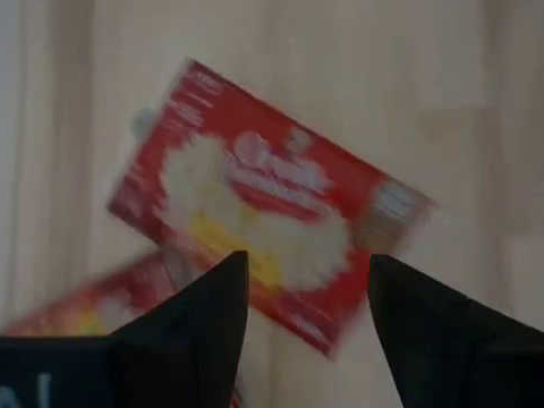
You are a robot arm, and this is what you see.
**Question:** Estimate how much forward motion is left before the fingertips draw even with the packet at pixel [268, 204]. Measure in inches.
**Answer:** 4.1 inches

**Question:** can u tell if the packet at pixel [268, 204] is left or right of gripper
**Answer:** left

